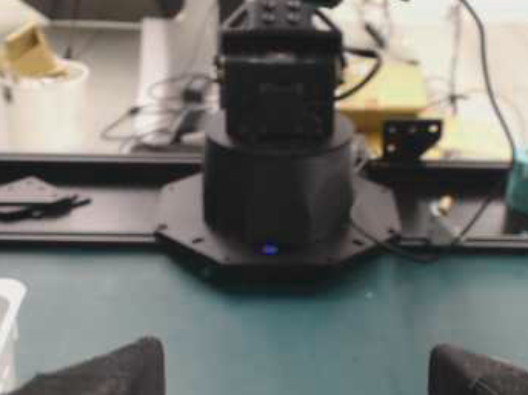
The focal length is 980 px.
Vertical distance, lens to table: 385mm
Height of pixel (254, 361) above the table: 0mm
